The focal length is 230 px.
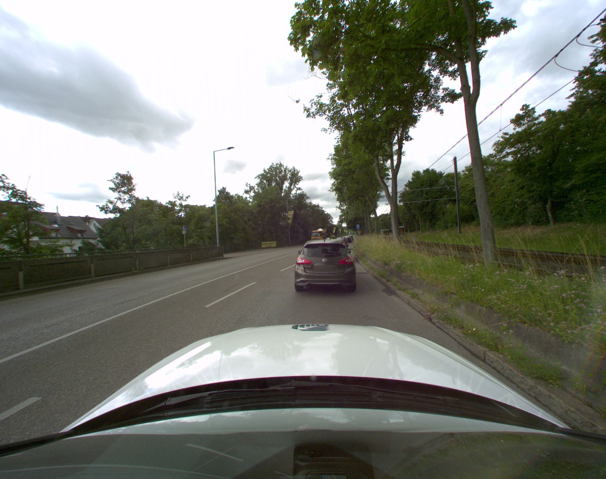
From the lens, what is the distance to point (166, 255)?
525 inches

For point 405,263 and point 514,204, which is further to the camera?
point 514,204

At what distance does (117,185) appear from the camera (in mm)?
20463

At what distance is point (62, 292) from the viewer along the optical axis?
23.7 ft

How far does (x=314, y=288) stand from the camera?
6.22 m

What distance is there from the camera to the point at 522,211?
2073cm

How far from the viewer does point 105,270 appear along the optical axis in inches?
383

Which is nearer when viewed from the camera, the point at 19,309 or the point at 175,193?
the point at 19,309

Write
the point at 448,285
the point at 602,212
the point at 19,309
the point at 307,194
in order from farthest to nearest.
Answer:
the point at 307,194
the point at 602,212
the point at 19,309
the point at 448,285

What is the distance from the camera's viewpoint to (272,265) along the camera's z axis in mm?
13413

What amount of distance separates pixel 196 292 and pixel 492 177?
39.4 meters

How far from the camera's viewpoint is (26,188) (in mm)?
13511

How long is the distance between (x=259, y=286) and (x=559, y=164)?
75.6 ft

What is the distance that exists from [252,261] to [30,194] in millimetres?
13482

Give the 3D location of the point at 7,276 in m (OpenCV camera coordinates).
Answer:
(-8.88, 1.12, 6.72)

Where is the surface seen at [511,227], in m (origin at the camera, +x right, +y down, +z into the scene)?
(20.65, -1.04, 22.90)

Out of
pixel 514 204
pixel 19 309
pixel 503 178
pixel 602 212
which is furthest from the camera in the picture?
pixel 503 178

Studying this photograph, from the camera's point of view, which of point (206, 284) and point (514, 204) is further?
point (514, 204)

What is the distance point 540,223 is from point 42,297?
30524 mm

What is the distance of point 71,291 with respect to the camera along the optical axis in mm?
7342

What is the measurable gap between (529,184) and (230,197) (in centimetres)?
3776

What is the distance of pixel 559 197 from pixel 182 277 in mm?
26397

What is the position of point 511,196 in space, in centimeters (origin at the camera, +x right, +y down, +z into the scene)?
(1973, -395, 2190)
